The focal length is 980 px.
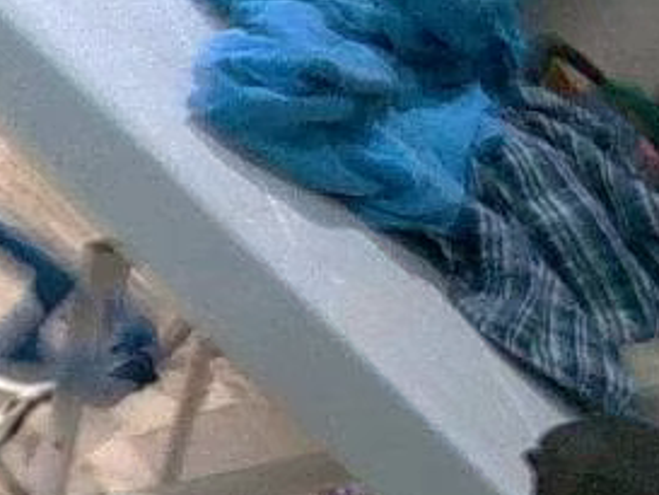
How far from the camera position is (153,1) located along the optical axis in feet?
1.600

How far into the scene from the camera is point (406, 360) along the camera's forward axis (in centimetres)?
40.0

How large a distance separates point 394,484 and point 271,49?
0.199m

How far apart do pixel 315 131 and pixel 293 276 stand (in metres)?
0.096

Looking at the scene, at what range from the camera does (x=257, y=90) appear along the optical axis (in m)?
0.433

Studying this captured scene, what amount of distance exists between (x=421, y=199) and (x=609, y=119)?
178mm

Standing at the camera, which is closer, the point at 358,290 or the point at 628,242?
the point at 358,290

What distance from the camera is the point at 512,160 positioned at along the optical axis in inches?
21.01

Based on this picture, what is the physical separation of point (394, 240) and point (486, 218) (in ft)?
0.156

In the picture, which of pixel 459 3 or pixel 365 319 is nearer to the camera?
pixel 365 319

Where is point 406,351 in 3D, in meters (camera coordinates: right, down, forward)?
(0.031, 0.043, 0.406)

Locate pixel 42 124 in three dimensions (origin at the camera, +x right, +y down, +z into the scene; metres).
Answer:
(-0.113, -0.048, 0.379)

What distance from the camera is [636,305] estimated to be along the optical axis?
533 millimetres

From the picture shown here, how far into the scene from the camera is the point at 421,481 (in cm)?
38.2

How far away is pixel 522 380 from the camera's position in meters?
0.477

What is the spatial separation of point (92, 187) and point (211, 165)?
5.0cm

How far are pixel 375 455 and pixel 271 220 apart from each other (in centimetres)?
10.3

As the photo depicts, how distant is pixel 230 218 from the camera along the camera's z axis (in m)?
0.378

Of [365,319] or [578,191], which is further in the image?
[578,191]

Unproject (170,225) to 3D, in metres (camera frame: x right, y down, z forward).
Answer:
(-0.062, -0.008, 0.378)

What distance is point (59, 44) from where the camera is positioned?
38.1cm
